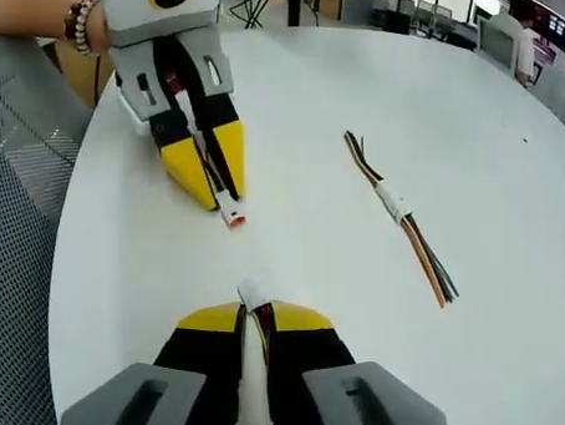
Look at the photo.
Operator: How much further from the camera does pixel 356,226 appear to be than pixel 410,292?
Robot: 28 mm behind.
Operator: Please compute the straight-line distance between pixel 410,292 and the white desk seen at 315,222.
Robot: Close to 75 mm.
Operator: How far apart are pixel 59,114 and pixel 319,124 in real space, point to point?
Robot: My estimate is 290 mm.
